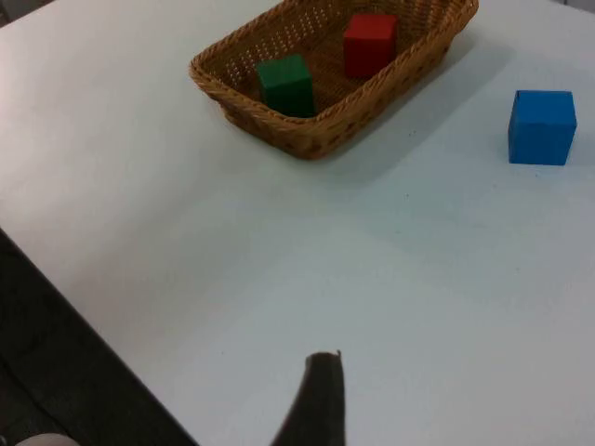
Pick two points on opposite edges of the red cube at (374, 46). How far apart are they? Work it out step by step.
Physical size ≈ 5.6 cm
Opposite edges: (343, 46), (395, 47)
Apparent size = sqrt((395 - 343)^2 + (47 - 46)^2) = 52 px
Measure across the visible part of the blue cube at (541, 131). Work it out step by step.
Physical size ≈ 6.8 cm
Opposite edges: (540, 165), (544, 90)
Apparent size = sqrt((544 - 540)^2 + (165 - 90)^2) = 75 px
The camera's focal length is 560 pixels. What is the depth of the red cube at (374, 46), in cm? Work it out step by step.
Distance = focal length * physical size / apparent size = 560 * 5.6 / 52 = 60.3 cm
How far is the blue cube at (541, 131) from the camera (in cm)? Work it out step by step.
Distance = focal length * physical size / apparent size = 560 * 6.8 / 75 = 50.8 cm
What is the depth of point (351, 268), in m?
0.489
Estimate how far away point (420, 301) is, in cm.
45.9
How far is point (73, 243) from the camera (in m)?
0.544
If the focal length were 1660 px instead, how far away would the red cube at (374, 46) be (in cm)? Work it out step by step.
Distance = focal length * physical size / apparent size = 1660 * 5.6 / 52 = 178.8 cm
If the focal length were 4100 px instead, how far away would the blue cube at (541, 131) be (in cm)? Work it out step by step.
Distance = focal length * physical size / apparent size = 4100 * 6.8 / 75 = 371.7 cm
